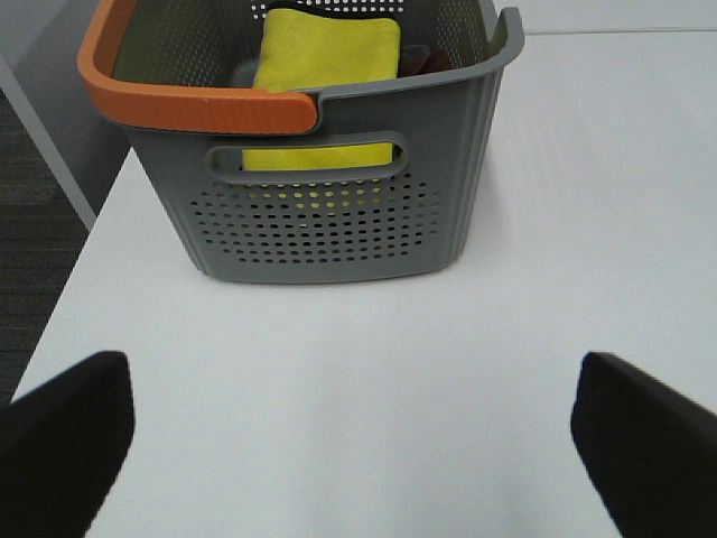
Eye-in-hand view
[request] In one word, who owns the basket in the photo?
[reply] Unknown
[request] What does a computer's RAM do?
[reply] It temporarily holds the data and programs that the computer is currently using.
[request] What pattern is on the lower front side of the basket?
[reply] It has rows of small holes.
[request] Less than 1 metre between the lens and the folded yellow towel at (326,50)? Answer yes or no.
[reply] Yes.
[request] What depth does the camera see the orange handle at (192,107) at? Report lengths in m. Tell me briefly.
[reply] From the viewpoint of this photo, the orange handle at (192,107) is 0.288 metres away.
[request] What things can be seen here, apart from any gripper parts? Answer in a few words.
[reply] A basket, folded cloth, something dark brown, and a white surface.
